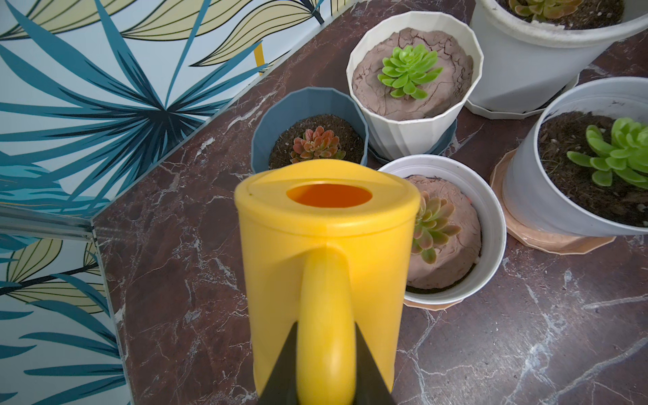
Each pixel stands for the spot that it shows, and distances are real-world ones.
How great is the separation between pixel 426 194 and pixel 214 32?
1.379 feet

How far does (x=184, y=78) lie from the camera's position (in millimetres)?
410

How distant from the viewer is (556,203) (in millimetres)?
195

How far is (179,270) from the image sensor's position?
395 millimetres

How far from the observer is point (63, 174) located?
40.9cm

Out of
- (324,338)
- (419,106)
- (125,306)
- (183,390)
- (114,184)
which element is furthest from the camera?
(114,184)

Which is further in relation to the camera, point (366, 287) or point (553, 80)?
point (553, 80)

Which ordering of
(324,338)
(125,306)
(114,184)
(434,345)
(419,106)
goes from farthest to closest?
(114,184) → (125,306) → (434,345) → (419,106) → (324,338)

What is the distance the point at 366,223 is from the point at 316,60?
44.2cm

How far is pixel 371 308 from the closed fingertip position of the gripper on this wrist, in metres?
0.022

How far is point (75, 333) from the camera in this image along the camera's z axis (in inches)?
15.67

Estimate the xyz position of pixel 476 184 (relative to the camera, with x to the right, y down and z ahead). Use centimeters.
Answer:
(14.1, -1.4, 21.0)

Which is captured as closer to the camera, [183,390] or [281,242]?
[281,242]

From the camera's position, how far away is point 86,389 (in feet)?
1.211

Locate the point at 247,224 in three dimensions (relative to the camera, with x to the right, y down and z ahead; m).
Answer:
(-0.032, 0.009, 0.095)

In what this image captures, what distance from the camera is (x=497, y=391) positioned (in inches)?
10.22

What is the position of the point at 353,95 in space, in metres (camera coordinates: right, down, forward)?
(0.033, -0.108, 0.248)

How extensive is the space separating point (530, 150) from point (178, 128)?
564 mm

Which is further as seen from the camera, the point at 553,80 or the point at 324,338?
the point at 553,80

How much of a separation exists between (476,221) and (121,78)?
0.528m

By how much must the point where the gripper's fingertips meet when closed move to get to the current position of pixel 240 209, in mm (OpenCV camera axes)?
(-35, -47, 2)

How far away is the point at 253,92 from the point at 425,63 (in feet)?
1.102

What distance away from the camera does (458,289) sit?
0.209 metres

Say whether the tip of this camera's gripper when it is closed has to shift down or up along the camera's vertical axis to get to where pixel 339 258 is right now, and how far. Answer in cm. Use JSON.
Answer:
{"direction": "up", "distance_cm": 3.2}

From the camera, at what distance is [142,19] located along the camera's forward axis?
324 millimetres

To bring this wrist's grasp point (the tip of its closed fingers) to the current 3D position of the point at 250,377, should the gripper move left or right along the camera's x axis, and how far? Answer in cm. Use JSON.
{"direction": "left", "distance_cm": 10.5}

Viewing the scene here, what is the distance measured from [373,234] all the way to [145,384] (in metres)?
0.482
